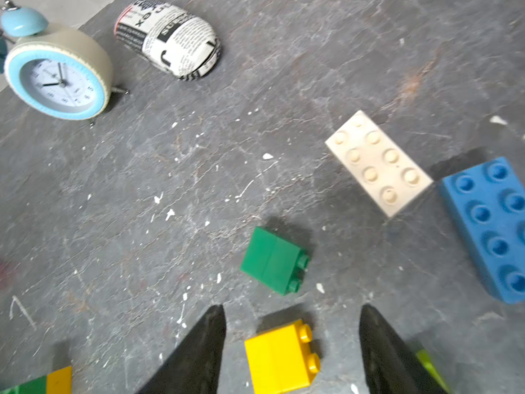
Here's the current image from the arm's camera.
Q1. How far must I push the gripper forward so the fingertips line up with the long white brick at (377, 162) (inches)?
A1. around 3.1 inches

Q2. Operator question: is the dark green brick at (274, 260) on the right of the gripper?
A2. no

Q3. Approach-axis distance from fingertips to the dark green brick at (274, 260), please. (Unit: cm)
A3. around 6.4 centimetres

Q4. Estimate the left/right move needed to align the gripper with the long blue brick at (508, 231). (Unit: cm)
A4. right: 10.6 centimetres

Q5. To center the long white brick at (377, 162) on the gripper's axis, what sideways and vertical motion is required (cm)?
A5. right: 5.1 centimetres and up: 2.8 centimetres

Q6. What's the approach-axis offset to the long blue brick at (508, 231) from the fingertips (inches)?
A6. around 1.4 inches

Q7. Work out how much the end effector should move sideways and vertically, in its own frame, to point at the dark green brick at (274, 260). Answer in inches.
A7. left: 0.6 inches and down: 1.4 inches

